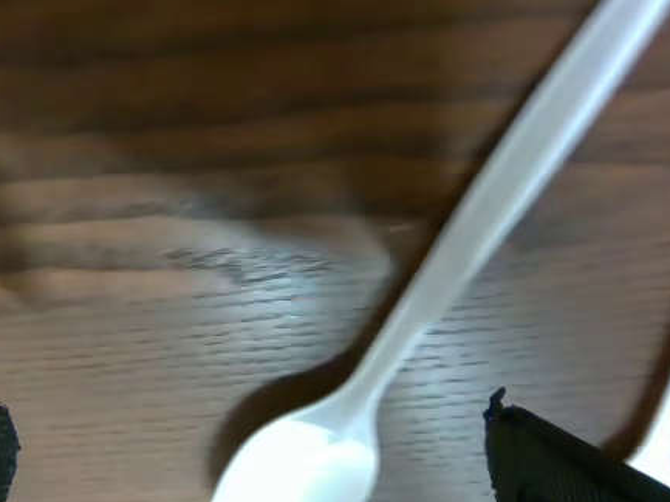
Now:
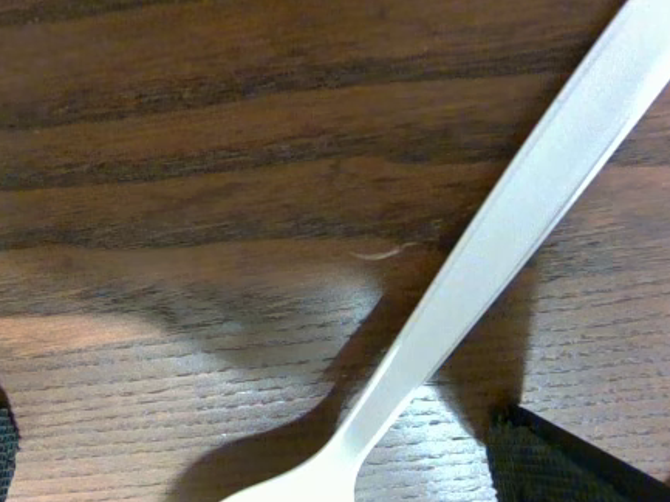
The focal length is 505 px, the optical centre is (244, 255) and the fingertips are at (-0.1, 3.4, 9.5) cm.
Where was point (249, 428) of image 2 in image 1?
[292, 367]
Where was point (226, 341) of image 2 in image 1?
[278, 293]
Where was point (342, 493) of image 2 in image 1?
[361, 426]
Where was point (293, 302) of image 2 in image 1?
[329, 263]
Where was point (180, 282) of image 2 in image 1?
[244, 246]
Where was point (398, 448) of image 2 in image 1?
[408, 389]
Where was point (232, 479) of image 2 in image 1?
[276, 412]
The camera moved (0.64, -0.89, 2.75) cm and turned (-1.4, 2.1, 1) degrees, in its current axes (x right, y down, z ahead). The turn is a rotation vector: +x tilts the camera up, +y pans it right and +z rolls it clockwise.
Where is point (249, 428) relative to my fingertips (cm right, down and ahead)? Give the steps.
In image 1: (292, 367)
Lens distortion: small
Corrected for the turn = (292, 367) rotated by (1.4, -2.1, -1) degrees = (275, 353)
Shift in y = 353 - 428 = -75 px
Pixels from centre = 353 - 255 = 98 px
Depth = (focal length × move down - pixels from centre × move ahead) / shift = (505 × (-0.89) - 98 × 2.75) / (-75) = (-449.45 - 269.5) / (-75) = -718.95 / (-75) = 9.6 cm
Right of the camera = (x - centre x) × depth / focal length = (249 - 244) × 9.6 / 505 = 0.1 cm
Down from the camera = (y - centre y) × depth / focal length = (428 - 255) × 9.6 / 505 = 3.3 cm
Offset = (right, down, depth) - fingertips = (0.1, 3.3, 9.6) - (-0.1, 3.4, 9.5) = (0.2, -0.1, 0.1) cm
Between the fingers? yes
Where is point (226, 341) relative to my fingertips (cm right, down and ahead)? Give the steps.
In image 1: (278, 293)
Lens distortion: small
Corrected for the turn = (278, 293) rotated by (1.4, -2.1, -1) degrees = (260, 280)
Shift in y = 280 - 341 = -61 px
Pixels from centre = 280 - 255 = 25 px
Depth = (focal length × move down - pixels from centre × move ahead) / shift = (505 × (-0.89) - 25 × 2.75) / (-61) = (-449.45 - 68.75) / (-61) = -518.2 / (-61) = 8.5 cm
Right of the camera = (x - centre x) × depth / focal length = (226 - 244) × 8.5 / 505 = -0.3 cm
Down from the camera = (y - centre y) × depth / focal length = (341 - 255) × 8.5 / 505 = 1.4 cm
Offset = (right, down, depth) - fingertips = (-0.3, 1.4, 8.5) - (-0.1, 3.4, 9.5) = (-0.2, -2.0, -1.0) cm
Between the fingers? no
